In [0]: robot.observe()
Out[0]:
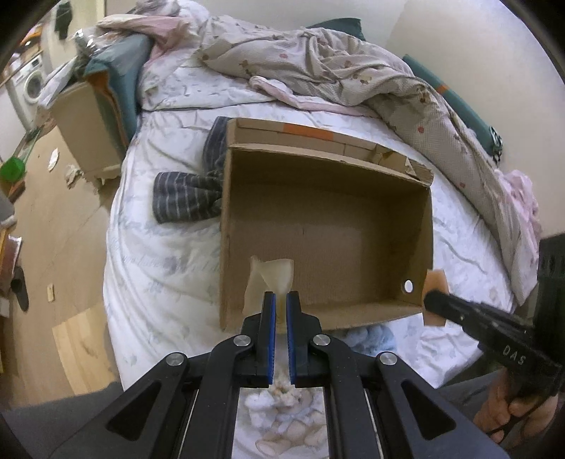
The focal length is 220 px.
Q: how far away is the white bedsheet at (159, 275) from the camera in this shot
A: about 276 mm
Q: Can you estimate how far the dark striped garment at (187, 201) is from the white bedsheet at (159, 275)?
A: about 121 mm
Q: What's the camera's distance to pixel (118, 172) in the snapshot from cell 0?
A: about 726 mm
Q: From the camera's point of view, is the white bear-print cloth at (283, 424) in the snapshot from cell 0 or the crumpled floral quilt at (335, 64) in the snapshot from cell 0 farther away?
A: the crumpled floral quilt
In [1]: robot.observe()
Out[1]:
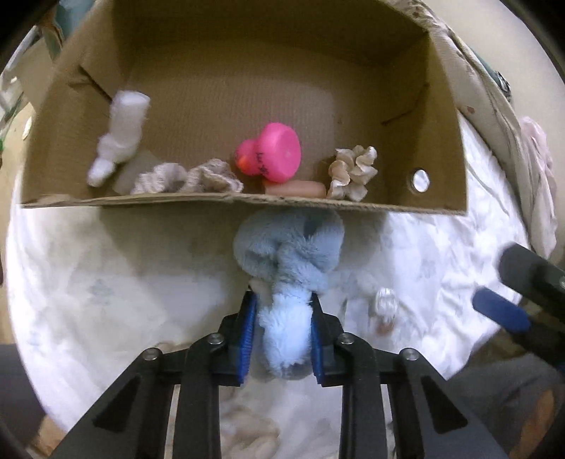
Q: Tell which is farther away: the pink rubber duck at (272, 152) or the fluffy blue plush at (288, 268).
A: the pink rubber duck
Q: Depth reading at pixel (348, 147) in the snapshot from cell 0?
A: about 392 mm
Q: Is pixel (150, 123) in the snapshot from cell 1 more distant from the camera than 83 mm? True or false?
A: true
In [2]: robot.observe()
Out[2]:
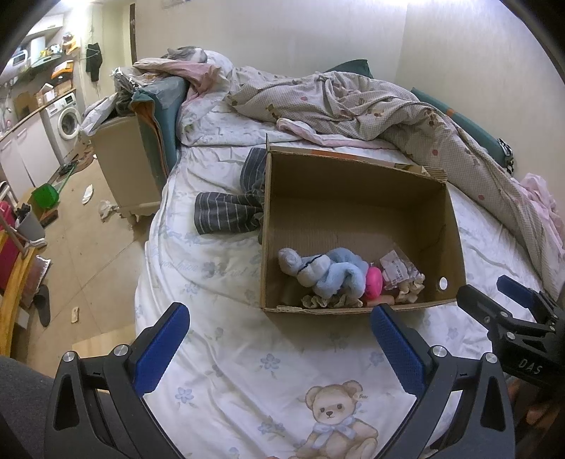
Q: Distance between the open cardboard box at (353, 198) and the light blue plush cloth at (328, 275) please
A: about 164 mm
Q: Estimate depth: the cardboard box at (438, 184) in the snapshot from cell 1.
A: about 129 mm
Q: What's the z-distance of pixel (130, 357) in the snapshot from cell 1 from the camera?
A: about 115 mm
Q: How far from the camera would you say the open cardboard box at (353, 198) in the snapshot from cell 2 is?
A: about 341 mm
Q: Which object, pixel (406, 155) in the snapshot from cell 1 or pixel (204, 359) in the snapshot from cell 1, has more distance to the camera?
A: pixel (406, 155) in the snapshot from cell 1
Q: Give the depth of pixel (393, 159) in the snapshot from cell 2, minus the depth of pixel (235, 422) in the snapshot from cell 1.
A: 529 mm
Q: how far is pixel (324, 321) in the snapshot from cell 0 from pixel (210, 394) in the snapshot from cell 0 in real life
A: about 204 mm
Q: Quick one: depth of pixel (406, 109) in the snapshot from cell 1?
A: about 147 mm
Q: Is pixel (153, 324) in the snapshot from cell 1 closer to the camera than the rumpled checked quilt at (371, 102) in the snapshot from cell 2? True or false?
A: true
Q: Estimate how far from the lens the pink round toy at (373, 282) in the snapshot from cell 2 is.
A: about 270 mm
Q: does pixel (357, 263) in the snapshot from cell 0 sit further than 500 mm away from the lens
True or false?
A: false
